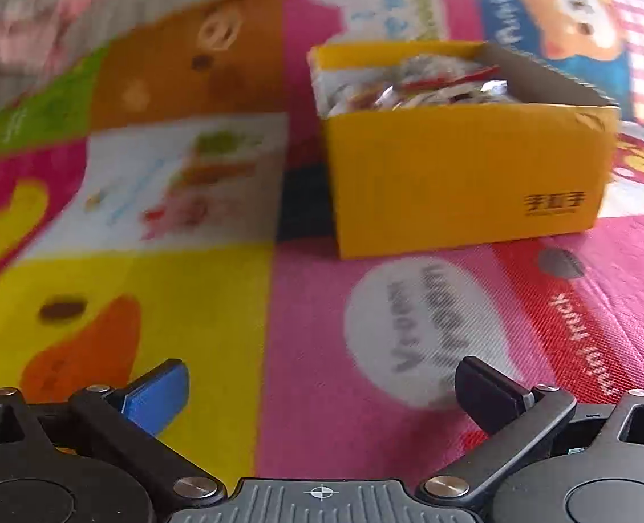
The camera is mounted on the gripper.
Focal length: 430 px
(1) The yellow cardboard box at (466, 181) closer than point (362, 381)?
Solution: no
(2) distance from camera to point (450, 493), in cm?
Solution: 5.9 centimetres
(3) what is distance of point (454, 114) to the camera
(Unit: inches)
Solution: 6.3 inches
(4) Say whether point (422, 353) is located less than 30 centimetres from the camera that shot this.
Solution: yes
